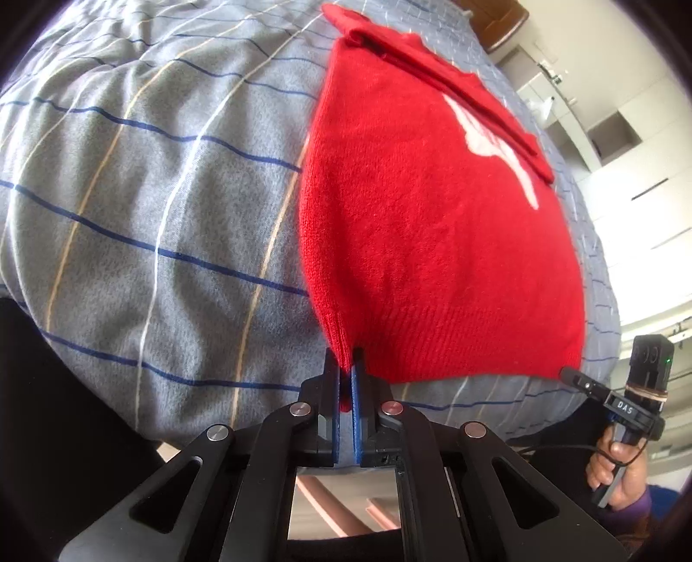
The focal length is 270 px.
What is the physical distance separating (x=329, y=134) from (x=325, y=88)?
44mm

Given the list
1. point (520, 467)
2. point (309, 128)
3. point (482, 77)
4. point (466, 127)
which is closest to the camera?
point (520, 467)

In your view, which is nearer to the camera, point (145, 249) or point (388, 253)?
point (145, 249)

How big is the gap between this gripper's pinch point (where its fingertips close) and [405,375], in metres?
0.035

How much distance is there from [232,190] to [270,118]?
46 millimetres

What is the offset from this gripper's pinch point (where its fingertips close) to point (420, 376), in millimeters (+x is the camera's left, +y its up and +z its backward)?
(-42, -14, -5)

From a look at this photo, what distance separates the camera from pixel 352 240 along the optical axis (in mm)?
118

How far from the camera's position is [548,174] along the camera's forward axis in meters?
0.282

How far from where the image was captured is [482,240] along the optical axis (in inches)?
5.88

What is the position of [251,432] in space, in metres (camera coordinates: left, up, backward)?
(0.029, -0.046, -0.071)

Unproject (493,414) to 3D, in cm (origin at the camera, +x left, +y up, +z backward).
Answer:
(-12.7, -10.8, -18.0)

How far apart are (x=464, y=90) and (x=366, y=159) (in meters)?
0.211

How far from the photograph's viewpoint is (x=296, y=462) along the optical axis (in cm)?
6.5

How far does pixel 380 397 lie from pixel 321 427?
25 millimetres

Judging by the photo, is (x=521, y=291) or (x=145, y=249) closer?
(x=145, y=249)

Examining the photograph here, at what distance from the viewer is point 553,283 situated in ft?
0.622

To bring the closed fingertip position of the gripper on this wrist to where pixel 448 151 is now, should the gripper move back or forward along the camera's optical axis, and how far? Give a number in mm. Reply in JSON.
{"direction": "forward", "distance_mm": 25}

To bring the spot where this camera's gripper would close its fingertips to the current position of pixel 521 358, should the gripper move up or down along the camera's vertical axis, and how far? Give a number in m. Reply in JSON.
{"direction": "down", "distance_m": 0.024}

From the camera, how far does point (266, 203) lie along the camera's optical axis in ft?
0.354

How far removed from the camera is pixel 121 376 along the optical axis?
8.0 cm

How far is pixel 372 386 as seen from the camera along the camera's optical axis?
0.092m

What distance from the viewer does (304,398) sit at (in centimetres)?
8.5

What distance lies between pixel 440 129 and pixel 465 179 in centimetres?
4.4

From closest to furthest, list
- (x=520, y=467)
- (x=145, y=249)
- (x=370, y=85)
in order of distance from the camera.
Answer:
(x=520, y=467)
(x=145, y=249)
(x=370, y=85)

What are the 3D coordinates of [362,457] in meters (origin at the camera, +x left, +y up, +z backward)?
(-0.006, -0.048, -0.063)

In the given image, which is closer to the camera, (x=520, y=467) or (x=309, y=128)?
(x=520, y=467)
